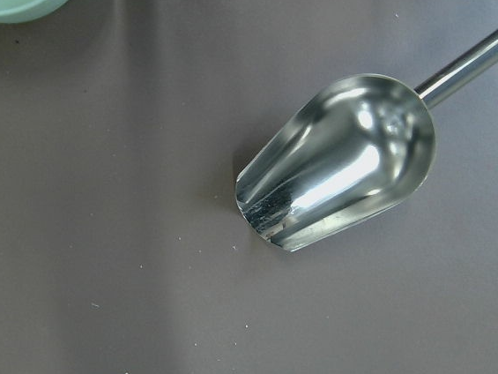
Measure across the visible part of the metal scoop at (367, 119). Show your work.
True size ≈ 9.6 cm
Endpoints: (347, 78), (406, 197)
Apparent size = √((406 - 347)² + (197 - 78)²) = 133 px
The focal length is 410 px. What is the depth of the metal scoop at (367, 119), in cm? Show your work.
Depth = focal length × true size / apparent size = 410 × 9.6 / 133 = 29.6 cm
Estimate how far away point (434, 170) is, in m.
0.326
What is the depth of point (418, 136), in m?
0.290
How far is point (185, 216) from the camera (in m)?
0.322
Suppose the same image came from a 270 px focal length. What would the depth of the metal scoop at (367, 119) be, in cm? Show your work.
Depth = focal length × true size / apparent size = 270 × 9.6 / 133 = 19.5 cm
